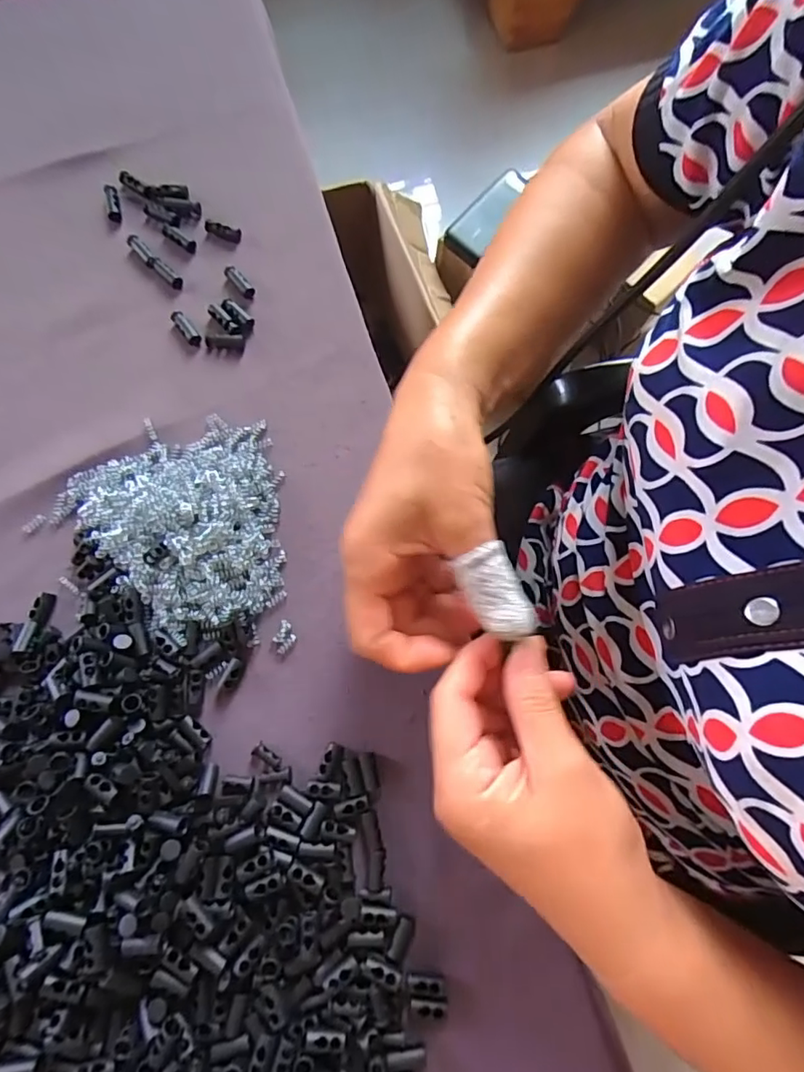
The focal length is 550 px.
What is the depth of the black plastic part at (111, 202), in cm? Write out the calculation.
Opposite edges: (110, 184), (116, 225)
Real size: about 2.8 cm
Apparent size = sqrt((116 - 110)^2 + (225 - 184)^2) = 41 px
Depth = focal length * real size / apparent size = 550 * 2.8 / 41 = 37.6 cm
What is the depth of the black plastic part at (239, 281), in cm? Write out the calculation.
Opposite edges: (225, 267), (254, 298)
Real size: about 2.8 cm
Apparent size = sqrt((254 - 225)^2 + (298 - 267)^2) = 42 px
Depth = focal length * real size / apparent size = 550 * 2.8 / 42 = 36.7 cm
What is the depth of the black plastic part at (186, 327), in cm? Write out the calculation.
Opposite edges: (171, 313), (200, 346)
Real size: about 2.9 cm
Apparent size = sqrt((200 - 171)^2 + (346 - 313)^2) = 44 px
Depth = focal length * real size / apparent size = 550 * 2.9 / 44 = 36.2 cm
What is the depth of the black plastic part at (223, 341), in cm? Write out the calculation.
Opposite edges: (205, 342), (245, 343)
Real size: about 2.6 cm
Apparent size = sqrt((245 - 205)^2 + (343 - 342)^2) = 40 px
Depth = focal length * real size / apparent size = 550 * 2.6 / 40 = 35.8 cm
